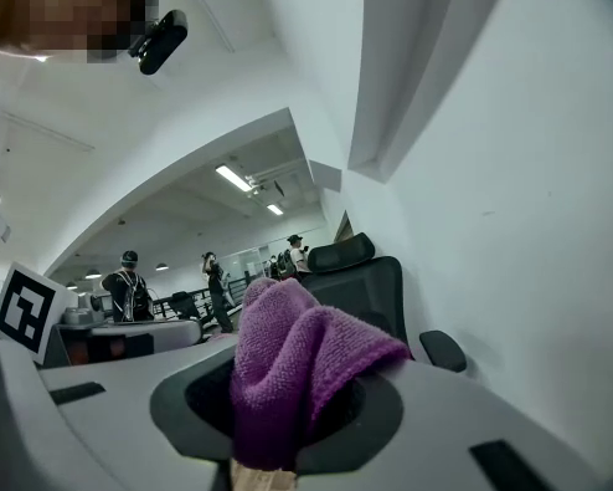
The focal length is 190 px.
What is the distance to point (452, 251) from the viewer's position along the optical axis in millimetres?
557

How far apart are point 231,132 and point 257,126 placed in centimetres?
20.8

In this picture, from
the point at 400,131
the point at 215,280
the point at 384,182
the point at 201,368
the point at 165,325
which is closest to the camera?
the point at 201,368

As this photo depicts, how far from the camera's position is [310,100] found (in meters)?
1.10

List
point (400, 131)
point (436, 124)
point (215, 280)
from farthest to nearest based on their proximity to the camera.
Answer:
point (215, 280)
point (400, 131)
point (436, 124)

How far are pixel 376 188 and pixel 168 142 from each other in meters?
1.78

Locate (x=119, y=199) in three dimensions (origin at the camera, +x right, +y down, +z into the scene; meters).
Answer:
(-1.920, -0.488, 1.347)

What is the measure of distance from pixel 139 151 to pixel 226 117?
1.08m

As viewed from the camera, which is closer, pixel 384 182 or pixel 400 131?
pixel 400 131

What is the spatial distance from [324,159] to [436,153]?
66.8 cm

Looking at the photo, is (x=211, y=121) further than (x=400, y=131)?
Yes

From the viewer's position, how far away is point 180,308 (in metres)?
2.92

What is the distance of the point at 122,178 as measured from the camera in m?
1.36

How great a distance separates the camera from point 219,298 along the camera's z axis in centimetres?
337.3

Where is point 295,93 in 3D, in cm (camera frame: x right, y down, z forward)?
(-4.9, -108.5, 111.9)

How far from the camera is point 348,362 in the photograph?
0.218 ft

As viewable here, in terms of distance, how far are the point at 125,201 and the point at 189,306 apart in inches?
93.81

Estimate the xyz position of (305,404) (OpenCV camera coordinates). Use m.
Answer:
(0.002, 0.072, 0.069)

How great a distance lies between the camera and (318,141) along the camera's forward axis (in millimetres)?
1062

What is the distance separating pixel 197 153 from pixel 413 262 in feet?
5.64

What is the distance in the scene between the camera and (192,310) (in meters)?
3.08

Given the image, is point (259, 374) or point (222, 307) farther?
point (222, 307)

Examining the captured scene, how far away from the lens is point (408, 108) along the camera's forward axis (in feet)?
1.66
